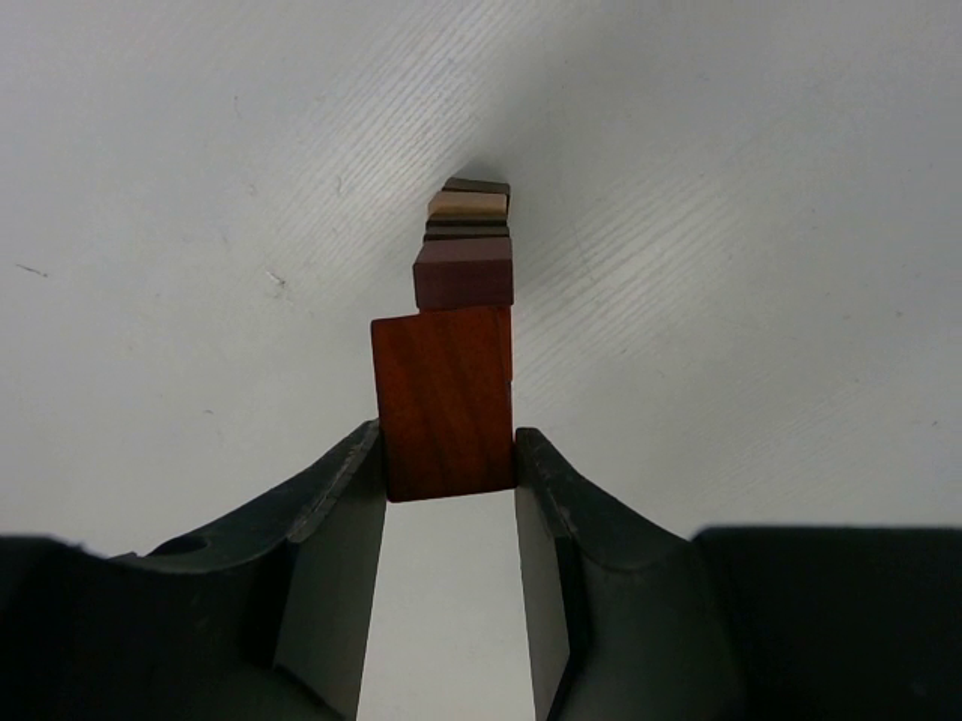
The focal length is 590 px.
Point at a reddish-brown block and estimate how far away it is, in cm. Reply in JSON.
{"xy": [439, 361], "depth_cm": 13.7}
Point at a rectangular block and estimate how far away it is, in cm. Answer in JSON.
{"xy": [459, 274], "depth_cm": 17.5}
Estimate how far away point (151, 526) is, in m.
0.383
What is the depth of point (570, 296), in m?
0.298
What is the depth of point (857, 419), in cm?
31.9
